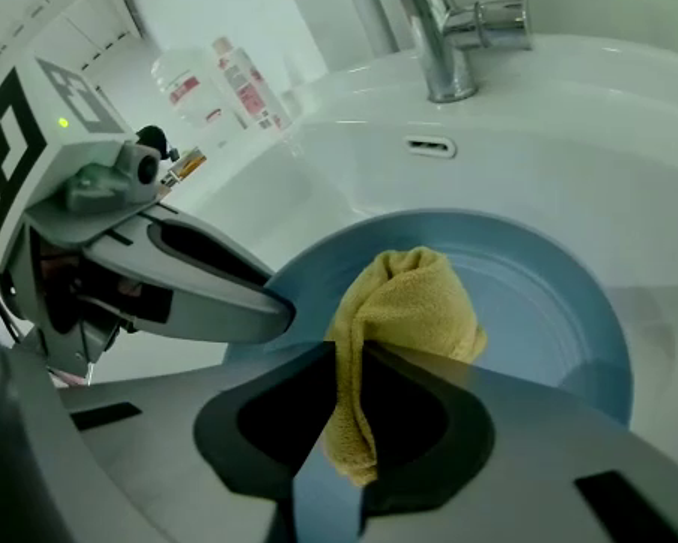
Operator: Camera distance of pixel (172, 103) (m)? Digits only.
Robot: 0.897
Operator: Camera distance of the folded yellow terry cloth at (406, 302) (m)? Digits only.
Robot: 0.105
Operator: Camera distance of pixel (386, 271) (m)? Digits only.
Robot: 0.114
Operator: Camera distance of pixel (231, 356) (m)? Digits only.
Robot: 0.131
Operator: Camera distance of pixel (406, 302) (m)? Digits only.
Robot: 0.105
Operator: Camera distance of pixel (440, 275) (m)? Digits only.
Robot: 0.102
